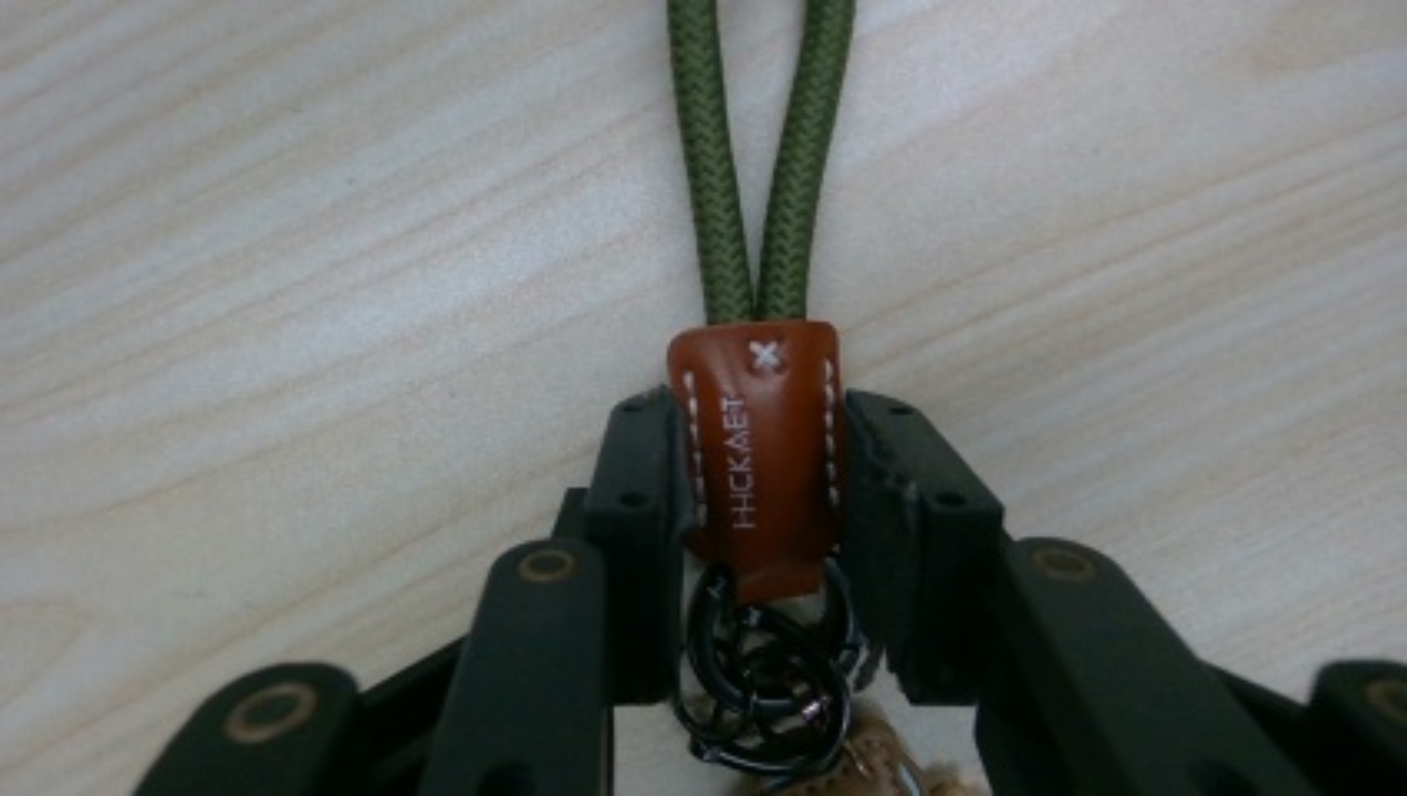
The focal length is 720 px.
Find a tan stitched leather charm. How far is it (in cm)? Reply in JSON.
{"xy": [754, 373], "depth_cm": 8.8}
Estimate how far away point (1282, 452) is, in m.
0.11
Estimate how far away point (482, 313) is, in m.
0.11
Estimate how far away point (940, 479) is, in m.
0.07
